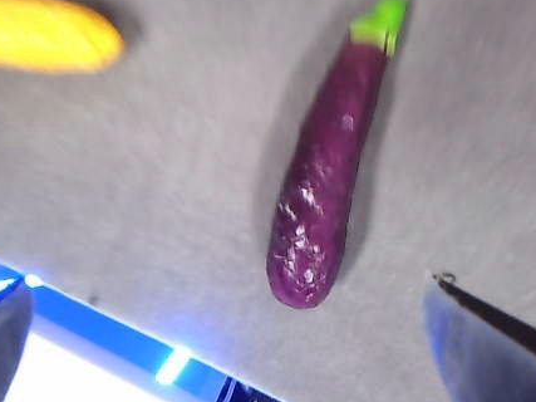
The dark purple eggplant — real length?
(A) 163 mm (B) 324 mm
A
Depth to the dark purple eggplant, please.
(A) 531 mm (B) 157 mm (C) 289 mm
C
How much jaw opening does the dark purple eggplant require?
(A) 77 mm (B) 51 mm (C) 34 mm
C
